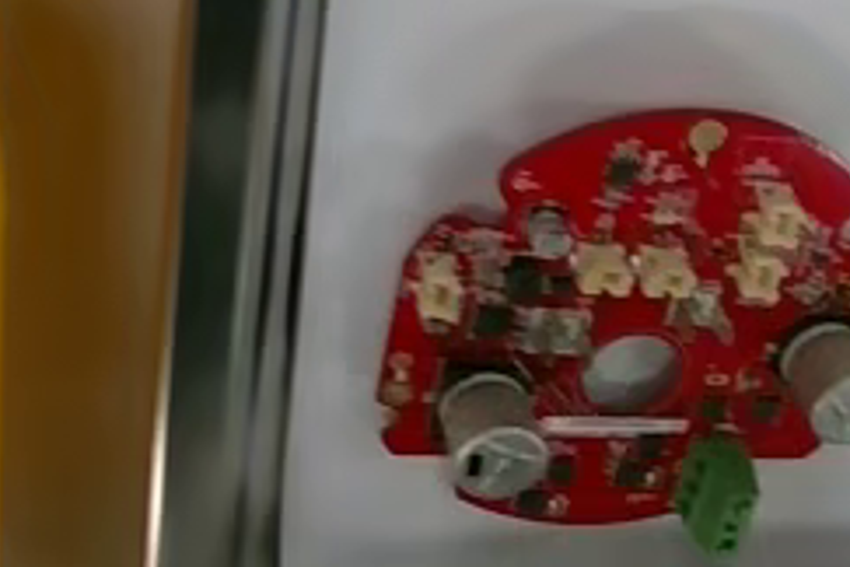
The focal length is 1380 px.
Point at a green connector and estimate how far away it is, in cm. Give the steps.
Pixel: (715, 484)
Edges: (695, 537), (738, 441)
Span in pixels = √((738 − 695)² + (537 − 441)²) = 105 px
Real span ≈ 1.9 cm
Depth = focal length × real span / span in pixels = 1380 × 1.9 / 105 = 25.0 cm
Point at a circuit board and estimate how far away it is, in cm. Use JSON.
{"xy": [631, 299], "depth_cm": 23.5}
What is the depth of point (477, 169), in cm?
23.5
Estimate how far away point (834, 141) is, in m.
0.245
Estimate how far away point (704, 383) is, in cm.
24.9
